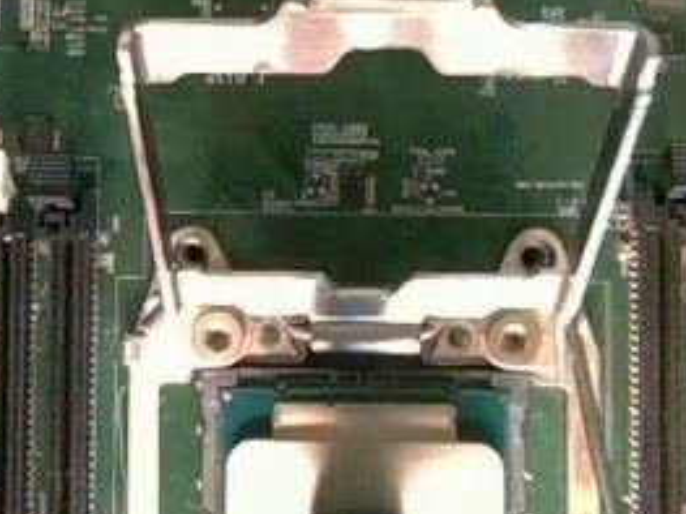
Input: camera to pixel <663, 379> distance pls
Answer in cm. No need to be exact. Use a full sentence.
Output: In camera coordinates, pixel <663, 379> has a depth of 17cm.
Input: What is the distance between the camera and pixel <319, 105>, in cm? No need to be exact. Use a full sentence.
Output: The distance from the camera to pixel <319, 105> is 17cm.
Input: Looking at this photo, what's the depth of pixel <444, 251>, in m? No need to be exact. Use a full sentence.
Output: The estimated depth of pixel <444, 251> from the camera is 0.17m.
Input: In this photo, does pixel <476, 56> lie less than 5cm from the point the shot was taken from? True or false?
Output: False.
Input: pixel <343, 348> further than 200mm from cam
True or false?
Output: False.
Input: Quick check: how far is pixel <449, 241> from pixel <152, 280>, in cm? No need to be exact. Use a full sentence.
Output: Between pixel <449, 241> and pixel <152, 280>, the distance is 5cm.
